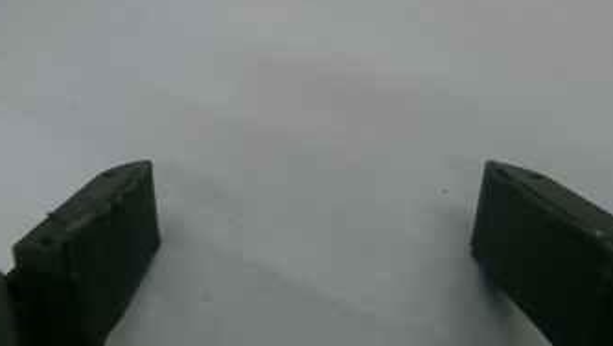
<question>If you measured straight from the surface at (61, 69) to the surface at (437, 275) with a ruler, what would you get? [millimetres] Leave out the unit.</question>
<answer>132</answer>
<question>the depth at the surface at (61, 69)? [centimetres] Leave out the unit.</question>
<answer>12.6</answer>
